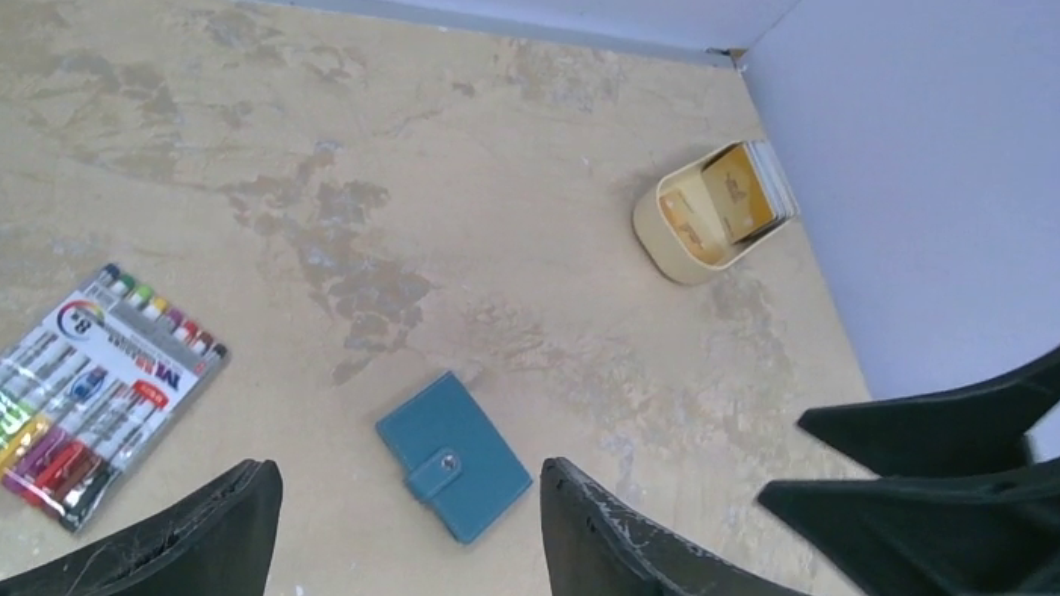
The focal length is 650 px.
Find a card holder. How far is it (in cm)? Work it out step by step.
Location: (454, 475)
Edges: (408, 401), (496, 518)
Apparent span = √((496 - 408)² + (518 - 401)²) = 146 px
Actual span ≈ 10.2 cm
Distance = focal length × actual span / apparent span = 650 × 10.2 / 146 = 45.4 cm
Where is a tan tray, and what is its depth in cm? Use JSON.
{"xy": [669, 244], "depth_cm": 59.9}
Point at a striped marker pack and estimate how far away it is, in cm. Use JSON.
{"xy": [74, 395], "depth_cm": 38.0}
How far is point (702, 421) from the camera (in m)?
0.582
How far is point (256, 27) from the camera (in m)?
0.531
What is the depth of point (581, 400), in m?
0.538
